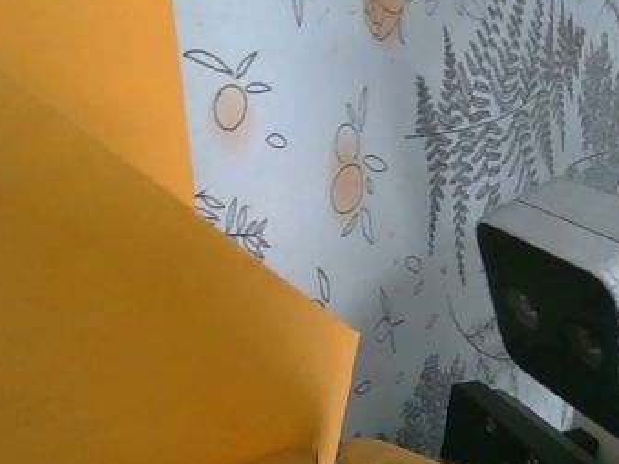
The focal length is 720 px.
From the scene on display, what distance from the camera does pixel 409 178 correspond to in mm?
184

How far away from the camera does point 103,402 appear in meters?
0.073

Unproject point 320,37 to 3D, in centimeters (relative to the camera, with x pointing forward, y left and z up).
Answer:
(14.4, -0.2, 3.9)

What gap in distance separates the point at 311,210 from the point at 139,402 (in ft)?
0.263

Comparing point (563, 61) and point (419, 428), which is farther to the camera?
point (563, 61)

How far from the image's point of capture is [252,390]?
82 mm

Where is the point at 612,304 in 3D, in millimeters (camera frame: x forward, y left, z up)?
(124, -52, -12)

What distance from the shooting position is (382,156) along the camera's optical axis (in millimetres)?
171

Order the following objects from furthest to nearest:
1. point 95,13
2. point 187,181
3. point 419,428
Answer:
point 419,428 > point 187,181 > point 95,13

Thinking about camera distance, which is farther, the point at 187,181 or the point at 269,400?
the point at 187,181

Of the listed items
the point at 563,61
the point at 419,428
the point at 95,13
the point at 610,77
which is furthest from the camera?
the point at 610,77

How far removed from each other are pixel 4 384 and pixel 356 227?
0.343ft

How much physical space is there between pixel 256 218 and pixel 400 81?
6.1 cm

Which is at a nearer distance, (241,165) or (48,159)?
(48,159)

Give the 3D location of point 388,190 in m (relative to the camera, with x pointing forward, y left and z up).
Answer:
(0.175, -0.019, 0.010)

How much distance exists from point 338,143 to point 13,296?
95 millimetres

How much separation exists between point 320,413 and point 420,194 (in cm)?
10.8

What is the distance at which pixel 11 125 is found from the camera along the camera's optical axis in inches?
2.66

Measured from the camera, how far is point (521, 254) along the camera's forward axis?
0.468 feet

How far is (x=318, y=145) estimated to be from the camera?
0.149 m

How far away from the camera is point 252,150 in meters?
0.131

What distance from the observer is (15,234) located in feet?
0.225

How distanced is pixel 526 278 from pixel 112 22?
0.094 meters
